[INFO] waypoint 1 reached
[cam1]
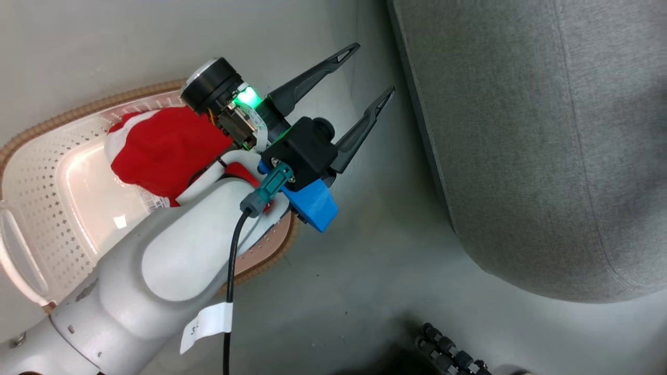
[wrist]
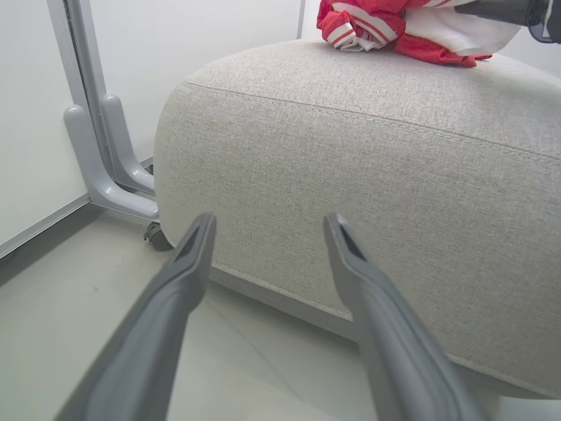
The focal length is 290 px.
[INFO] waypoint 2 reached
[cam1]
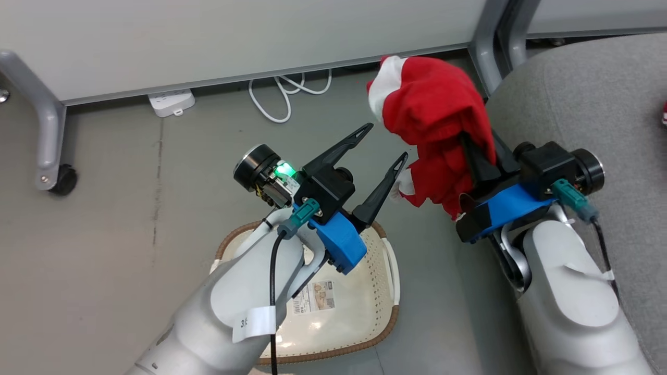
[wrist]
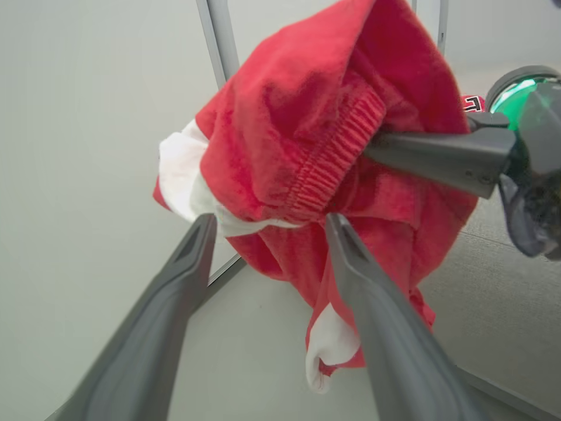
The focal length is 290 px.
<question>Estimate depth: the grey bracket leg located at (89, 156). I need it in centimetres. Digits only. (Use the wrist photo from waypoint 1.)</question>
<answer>51.1</answer>
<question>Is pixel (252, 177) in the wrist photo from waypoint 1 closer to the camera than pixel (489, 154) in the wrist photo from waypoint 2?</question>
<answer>No.</answer>
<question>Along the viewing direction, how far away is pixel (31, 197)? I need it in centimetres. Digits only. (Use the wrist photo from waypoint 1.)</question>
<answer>44.1</answer>
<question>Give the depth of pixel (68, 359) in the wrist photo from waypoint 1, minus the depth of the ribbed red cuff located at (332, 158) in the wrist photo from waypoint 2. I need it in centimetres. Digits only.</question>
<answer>26.5</answer>
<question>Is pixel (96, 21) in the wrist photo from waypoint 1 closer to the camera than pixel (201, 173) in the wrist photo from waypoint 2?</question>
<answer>No.</answer>
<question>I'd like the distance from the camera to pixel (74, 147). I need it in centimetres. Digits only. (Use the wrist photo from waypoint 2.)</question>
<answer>44.0</answer>
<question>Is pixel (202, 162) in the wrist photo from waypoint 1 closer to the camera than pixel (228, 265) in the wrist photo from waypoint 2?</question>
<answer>Yes.</answer>
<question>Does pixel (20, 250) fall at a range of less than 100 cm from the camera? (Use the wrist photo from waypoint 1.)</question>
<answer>Yes.</answer>
